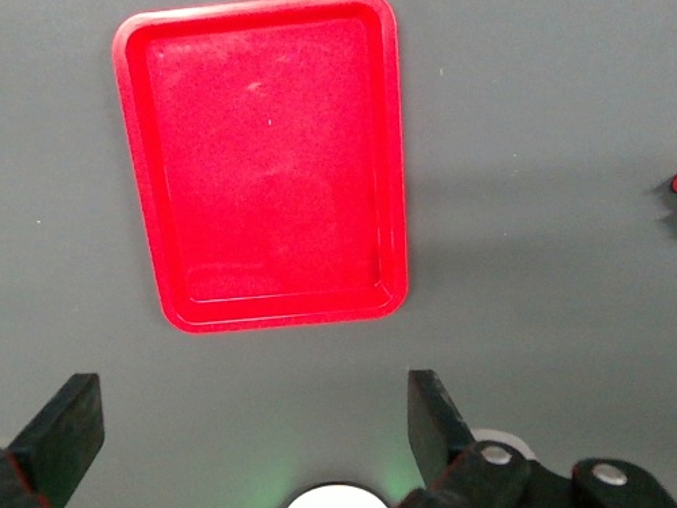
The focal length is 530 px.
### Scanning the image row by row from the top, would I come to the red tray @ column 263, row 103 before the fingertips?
Yes.

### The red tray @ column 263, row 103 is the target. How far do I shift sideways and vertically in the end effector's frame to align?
It's 1.7 centimeters to the left and 13.4 centimeters up.

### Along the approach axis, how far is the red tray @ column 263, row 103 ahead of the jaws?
Around 37.7 centimeters to go.

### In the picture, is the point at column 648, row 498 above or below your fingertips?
In the picture, the point at column 648, row 498 is below the fingertips.

